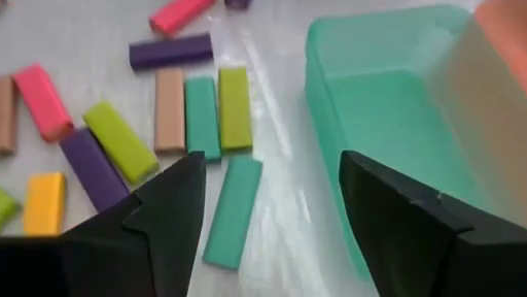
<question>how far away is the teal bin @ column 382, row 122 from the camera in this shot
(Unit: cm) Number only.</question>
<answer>28.3</answer>
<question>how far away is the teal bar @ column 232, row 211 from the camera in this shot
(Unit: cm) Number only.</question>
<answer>23.2</answer>
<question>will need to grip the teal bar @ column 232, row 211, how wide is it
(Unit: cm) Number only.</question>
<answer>2.4</answer>
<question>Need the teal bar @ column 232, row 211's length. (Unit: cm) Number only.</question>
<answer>7.8</answer>
